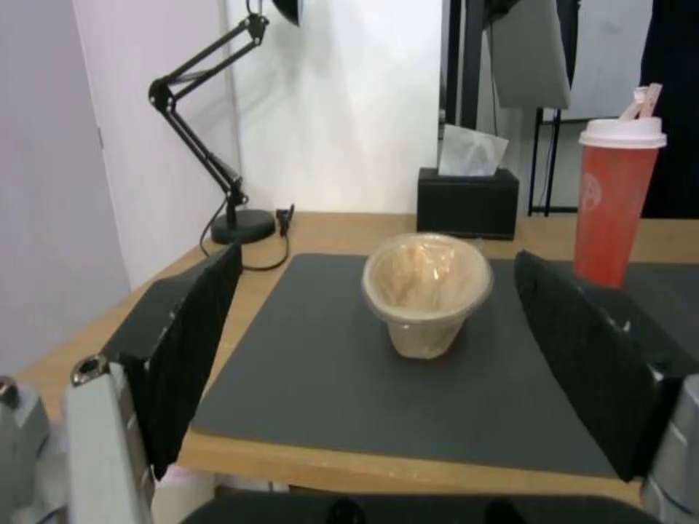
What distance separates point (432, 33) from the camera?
81.1 centimetres

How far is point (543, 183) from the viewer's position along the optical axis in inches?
110.29

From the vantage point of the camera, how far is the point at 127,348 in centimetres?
8.1

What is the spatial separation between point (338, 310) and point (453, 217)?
0.343 meters

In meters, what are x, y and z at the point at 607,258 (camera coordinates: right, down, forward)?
(0.342, -0.006, 0.465)

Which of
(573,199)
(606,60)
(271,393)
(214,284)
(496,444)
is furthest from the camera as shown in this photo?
(573,199)

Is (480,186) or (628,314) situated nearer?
(628,314)

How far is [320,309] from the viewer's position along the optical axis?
0.523 metres

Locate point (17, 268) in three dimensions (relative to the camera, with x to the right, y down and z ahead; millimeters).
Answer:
(-737, 6, 779)

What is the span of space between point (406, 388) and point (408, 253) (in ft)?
0.600

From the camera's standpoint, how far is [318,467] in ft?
1.023

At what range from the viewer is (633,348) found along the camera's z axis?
78mm

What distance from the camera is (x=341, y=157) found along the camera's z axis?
919 mm

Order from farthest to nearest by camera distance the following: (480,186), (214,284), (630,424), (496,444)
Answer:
1. (480,186)
2. (496,444)
3. (214,284)
4. (630,424)

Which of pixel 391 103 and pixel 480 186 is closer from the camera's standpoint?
pixel 480 186

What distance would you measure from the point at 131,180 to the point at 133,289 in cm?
26.1

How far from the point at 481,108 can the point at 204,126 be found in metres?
2.414

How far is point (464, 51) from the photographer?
0.929 meters

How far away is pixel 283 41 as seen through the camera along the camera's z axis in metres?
0.880

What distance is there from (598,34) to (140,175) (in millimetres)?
2863

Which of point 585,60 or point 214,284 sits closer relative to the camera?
point 214,284

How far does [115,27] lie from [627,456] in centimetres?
118.1

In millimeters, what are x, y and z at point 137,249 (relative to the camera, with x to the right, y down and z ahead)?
(-643, -33, 1070)
